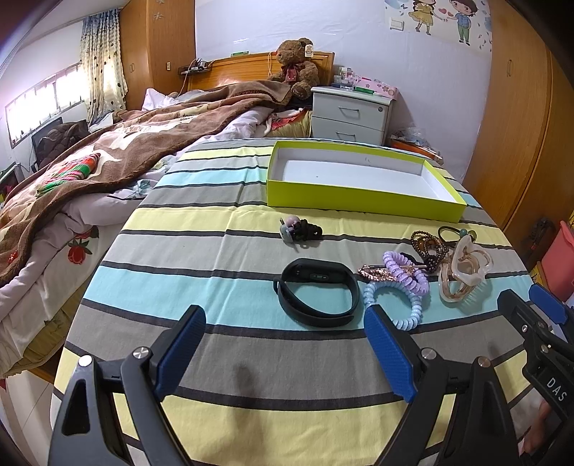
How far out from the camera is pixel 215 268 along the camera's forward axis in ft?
0.619

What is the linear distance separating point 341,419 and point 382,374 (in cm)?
4.3

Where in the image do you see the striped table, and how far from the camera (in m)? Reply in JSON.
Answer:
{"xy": [250, 358], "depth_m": 0.134}

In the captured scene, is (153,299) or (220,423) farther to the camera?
(153,299)

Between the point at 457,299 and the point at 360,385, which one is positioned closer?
the point at 360,385

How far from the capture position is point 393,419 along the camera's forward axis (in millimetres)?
98

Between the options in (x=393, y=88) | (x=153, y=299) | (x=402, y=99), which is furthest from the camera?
(x=402, y=99)

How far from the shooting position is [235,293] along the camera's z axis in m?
0.171

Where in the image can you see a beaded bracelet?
(428,247)

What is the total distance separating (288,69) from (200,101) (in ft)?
1.911

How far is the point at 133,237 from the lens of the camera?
0.216 m

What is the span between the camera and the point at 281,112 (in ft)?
3.253

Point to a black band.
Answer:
(318, 292)

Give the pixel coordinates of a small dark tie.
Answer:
(299, 229)

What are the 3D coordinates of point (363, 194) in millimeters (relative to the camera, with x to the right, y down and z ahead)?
(90, -59, 230)

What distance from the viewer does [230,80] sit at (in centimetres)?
145.8

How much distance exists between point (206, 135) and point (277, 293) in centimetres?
68.1

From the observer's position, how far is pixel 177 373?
7.3 cm

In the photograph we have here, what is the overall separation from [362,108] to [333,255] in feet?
3.279

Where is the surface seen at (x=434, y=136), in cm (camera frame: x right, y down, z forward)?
(99.1, -72.9, 106.7)

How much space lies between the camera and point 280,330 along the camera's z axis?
15.0 centimetres
